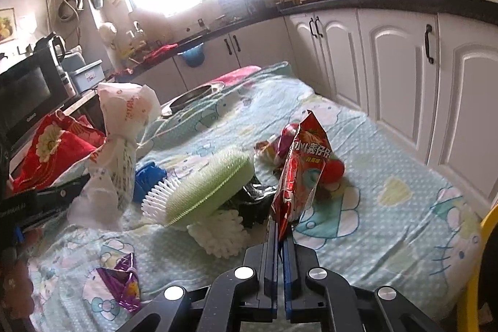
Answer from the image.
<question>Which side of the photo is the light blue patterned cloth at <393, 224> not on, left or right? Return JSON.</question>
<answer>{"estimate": "left"}</answer>
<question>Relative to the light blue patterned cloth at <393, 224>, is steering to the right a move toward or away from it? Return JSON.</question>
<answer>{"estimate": "toward"}</answer>
